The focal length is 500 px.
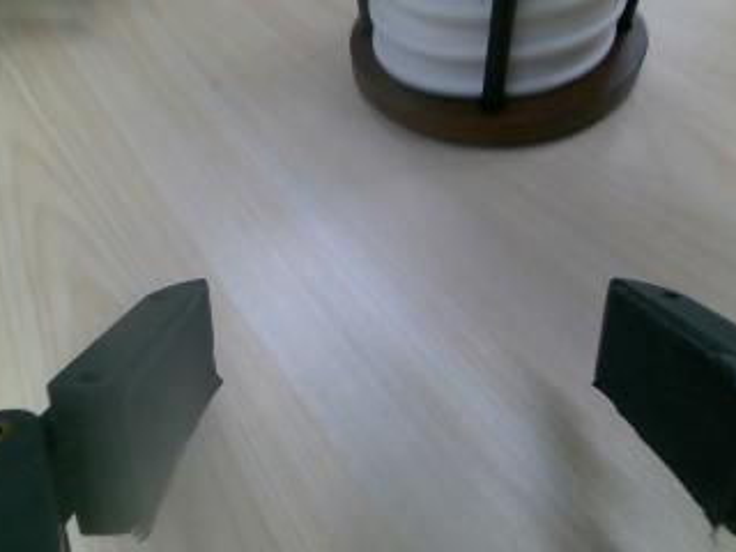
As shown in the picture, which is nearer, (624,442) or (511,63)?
(624,442)

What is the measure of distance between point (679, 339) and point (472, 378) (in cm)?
5.8

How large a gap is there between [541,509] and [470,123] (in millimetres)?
113

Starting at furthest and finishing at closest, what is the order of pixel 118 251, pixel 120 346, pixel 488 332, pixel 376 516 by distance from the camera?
1. pixel 118 251
2. pixel 488 332
3. pixel 376 516
4. pixel 120 346

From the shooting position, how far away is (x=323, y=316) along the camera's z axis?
0.142m

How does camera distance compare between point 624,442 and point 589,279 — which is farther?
point 589,279

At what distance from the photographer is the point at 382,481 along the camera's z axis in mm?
116

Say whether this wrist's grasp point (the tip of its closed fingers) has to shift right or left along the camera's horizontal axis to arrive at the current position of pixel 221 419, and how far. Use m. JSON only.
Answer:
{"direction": "left", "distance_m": 0.045}

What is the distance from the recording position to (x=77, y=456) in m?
0.062

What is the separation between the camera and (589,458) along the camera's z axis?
11.5cm

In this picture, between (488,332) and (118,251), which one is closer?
(488,332)

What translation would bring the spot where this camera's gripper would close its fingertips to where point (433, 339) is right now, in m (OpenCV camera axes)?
(0.010, 0.011, 0.022)

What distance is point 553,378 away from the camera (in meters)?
0.126

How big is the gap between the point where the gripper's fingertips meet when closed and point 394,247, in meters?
0.042

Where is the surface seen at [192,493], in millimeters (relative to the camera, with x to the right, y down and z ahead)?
(-42, 52, 119)

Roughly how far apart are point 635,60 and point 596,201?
0.058m

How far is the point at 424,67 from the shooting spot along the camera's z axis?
0.162m

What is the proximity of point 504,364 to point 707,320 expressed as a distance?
0.057m

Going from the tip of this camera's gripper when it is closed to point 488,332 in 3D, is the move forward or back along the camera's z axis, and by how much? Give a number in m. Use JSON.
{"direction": "forward", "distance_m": 0.022}

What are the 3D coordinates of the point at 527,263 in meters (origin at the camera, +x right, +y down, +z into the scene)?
(0.046, -0.004, 0.145)

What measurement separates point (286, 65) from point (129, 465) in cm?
18.3

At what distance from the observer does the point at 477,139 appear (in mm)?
165

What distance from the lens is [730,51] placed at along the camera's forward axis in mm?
185

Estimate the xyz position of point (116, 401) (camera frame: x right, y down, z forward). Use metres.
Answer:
(-0.031, 0.016, 0.061)

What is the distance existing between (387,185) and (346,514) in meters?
0.100

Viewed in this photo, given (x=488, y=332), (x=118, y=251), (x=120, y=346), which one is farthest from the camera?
(x=118, y=251)

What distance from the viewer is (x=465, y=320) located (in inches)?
5.38
